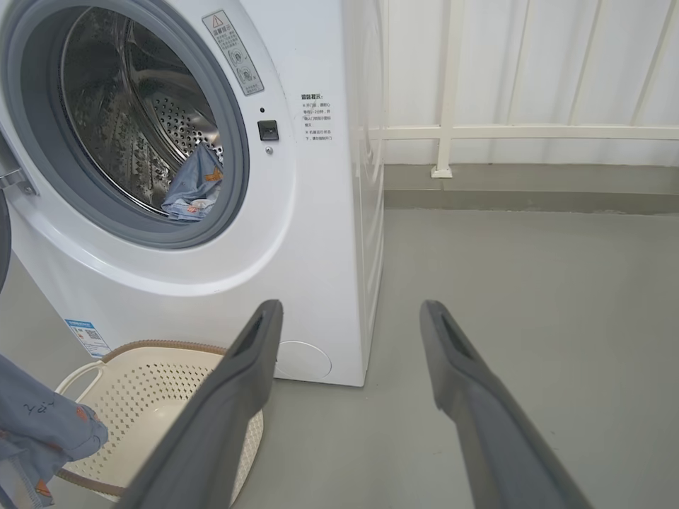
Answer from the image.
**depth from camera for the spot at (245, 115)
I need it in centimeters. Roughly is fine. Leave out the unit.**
38

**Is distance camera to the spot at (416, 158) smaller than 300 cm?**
Yes.

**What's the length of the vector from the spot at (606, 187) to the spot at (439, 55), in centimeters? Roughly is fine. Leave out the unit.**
64

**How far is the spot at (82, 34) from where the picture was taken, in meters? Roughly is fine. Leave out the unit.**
0.52

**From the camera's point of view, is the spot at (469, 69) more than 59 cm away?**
Yes.

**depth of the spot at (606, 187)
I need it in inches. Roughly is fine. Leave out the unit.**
40

